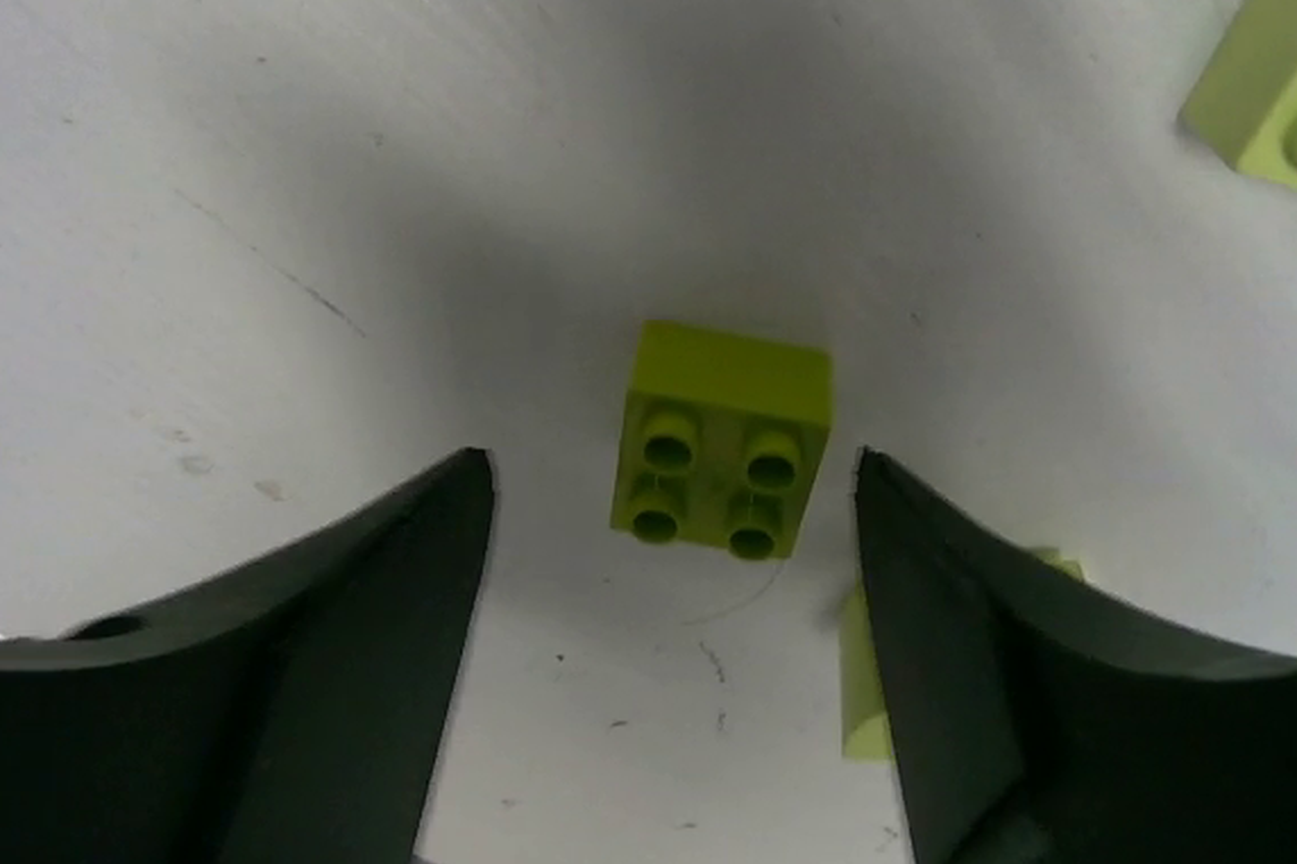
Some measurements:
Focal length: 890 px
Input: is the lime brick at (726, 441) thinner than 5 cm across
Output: Yes
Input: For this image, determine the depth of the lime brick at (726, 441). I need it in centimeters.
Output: 13.7 cm
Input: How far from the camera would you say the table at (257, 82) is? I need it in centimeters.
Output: 12.8 cm
